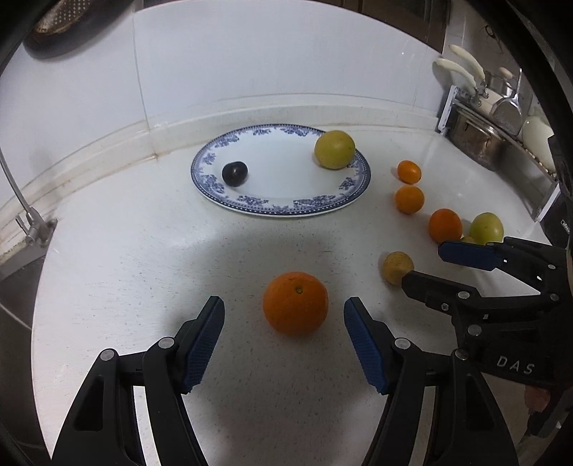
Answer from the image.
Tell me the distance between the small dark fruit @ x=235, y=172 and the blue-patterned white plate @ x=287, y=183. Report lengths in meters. 0.057 m
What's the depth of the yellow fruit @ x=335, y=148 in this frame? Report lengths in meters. 0.228 m
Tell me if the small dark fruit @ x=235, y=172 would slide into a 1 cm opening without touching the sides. No
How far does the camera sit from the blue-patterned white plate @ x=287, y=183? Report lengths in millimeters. 234 mm
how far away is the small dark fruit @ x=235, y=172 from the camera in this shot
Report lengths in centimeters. 21.6 cm
